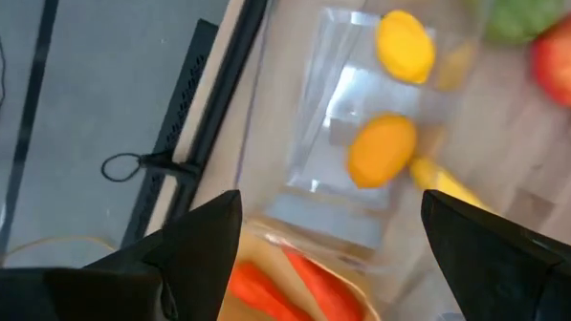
To move the lemon located at x=406, y=46 toward the middle of the image, do I slide it right or left? Return JSON.
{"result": "left"}
If the left and right halves of the photo were swapped, would the orange located at x=382, y=149 end up in the left half? Return JSON.
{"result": "yes"}
Looking from the bottom of the picture upward, is the lemon located at x=406, y=46 seen earlier than the orange located at x=382, y=149? Return JSON.
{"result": "no"}
